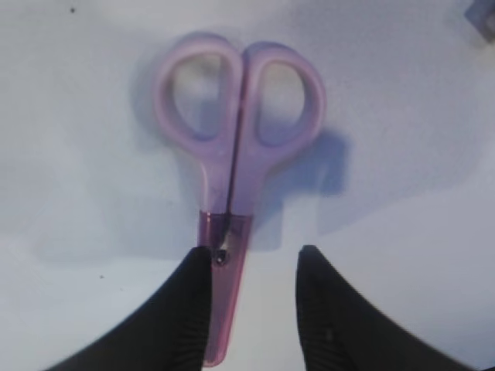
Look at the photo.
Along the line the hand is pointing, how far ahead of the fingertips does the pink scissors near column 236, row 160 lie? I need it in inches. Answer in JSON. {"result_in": 0.6}
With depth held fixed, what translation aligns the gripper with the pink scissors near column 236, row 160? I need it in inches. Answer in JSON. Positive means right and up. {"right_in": -0.2, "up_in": 1.3}
